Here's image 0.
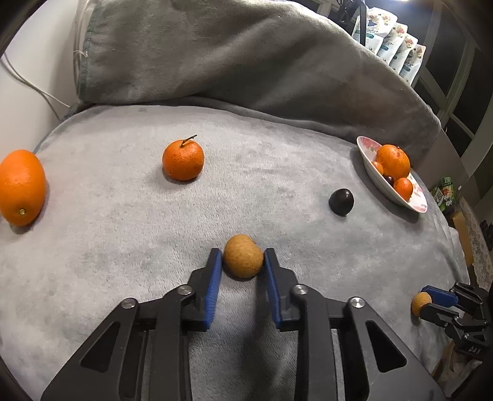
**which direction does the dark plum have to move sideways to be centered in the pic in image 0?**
Left

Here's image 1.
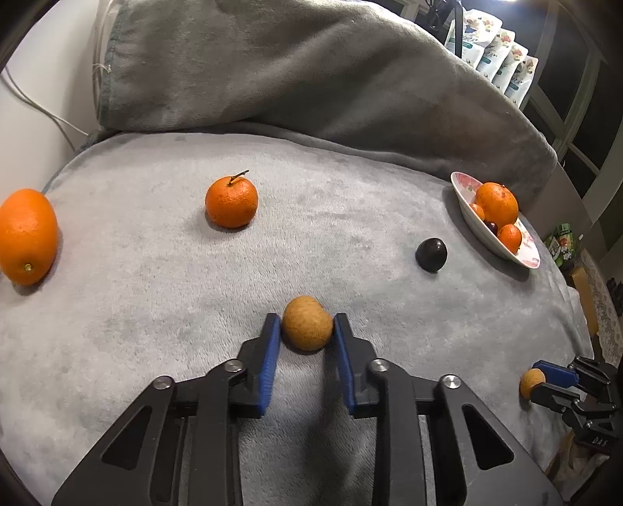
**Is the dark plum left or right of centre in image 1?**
Right

